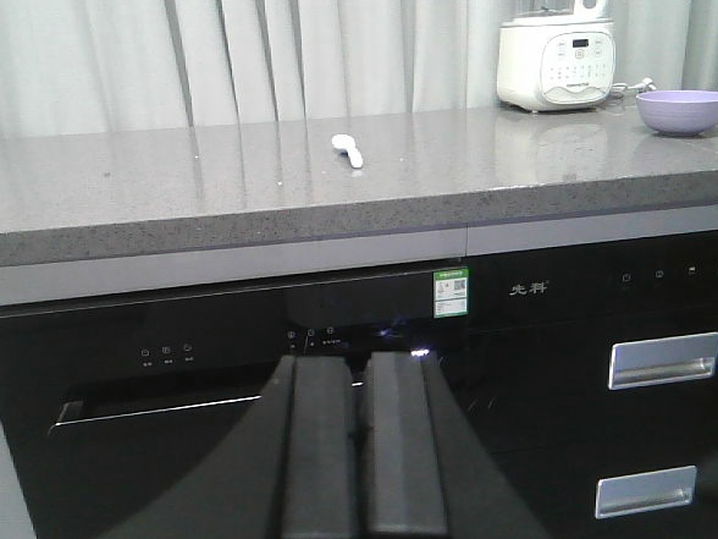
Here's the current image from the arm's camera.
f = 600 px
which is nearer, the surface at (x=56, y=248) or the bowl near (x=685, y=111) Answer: the surface at (x=56, y=248)
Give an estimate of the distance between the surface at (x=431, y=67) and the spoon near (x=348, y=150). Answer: Around 494 mm.
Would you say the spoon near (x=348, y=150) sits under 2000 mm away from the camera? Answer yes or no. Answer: Yes
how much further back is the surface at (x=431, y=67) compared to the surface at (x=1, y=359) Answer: That's about 564 mm.
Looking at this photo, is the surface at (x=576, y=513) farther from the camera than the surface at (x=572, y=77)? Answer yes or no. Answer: No
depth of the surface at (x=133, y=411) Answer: 747 mm.
